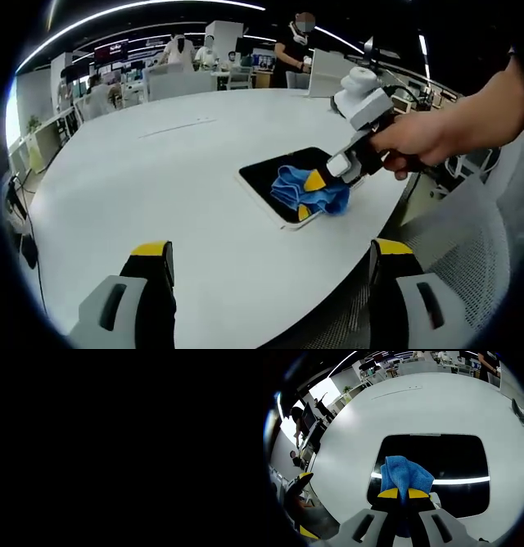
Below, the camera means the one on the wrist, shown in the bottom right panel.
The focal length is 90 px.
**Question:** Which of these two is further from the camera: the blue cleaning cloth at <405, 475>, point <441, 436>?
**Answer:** point <441, 436>

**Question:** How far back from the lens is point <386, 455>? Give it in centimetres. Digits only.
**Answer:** 18.1

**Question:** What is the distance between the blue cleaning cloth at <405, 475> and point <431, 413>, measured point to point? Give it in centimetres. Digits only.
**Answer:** 19.2

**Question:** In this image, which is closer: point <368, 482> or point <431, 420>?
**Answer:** point <368, 482>

